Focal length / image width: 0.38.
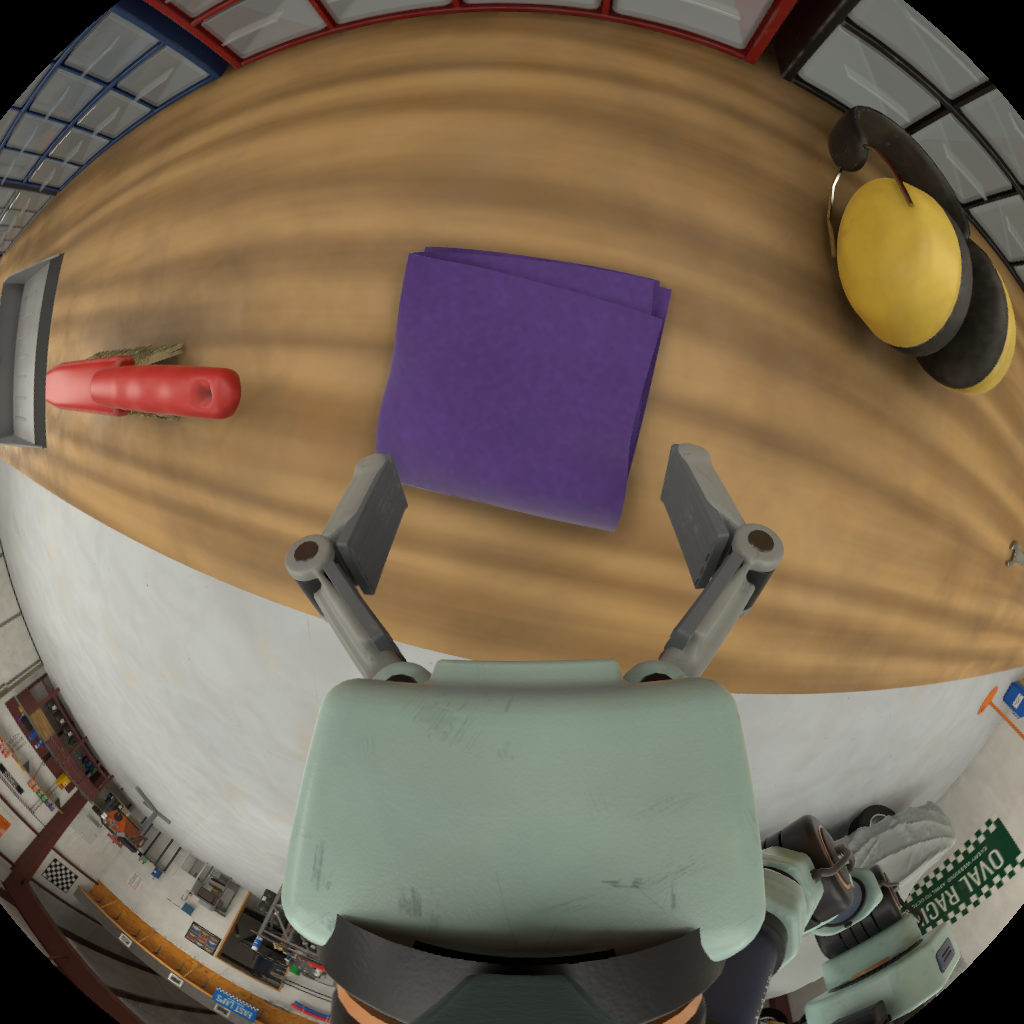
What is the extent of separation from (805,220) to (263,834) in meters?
4.59

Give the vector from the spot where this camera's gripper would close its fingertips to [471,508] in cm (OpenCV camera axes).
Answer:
(-2.7, 1.2, 5.6)

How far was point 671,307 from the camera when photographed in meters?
0.15

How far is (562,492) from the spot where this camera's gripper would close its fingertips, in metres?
0.03

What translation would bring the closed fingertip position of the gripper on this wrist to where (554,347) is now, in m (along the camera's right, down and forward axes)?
(0.012, -0.059, 0.025)

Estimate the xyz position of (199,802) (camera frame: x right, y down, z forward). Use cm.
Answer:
(-332.6, 309.2, 232.2)

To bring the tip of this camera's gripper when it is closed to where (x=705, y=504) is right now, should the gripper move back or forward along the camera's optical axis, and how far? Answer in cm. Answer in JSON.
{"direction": "back", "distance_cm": 3.6}

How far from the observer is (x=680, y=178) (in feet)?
0.44

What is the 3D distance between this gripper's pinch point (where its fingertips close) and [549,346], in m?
0.07

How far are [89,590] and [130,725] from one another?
5.921ft

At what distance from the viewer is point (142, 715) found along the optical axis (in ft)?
6.32

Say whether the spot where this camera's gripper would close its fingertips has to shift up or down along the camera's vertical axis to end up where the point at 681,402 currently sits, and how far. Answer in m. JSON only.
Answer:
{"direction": "up", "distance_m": 0.039}

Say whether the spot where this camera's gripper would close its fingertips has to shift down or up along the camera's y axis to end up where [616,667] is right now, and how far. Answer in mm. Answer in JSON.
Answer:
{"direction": "down", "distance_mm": 40}

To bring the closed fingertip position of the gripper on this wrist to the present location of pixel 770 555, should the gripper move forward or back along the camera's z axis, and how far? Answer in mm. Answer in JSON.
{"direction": "back", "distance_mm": 53}

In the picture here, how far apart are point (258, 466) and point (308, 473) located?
0.04m

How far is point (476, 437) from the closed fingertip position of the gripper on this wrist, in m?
0.04

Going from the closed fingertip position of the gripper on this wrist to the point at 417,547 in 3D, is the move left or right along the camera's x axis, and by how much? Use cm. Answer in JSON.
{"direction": "left", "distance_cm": 5.7}

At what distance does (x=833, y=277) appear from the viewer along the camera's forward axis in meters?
0.14

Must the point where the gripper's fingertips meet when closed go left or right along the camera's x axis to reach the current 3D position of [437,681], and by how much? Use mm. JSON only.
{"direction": "left", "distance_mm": 19}

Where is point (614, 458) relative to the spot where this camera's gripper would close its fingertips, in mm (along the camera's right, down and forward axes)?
(36, -9, 23)
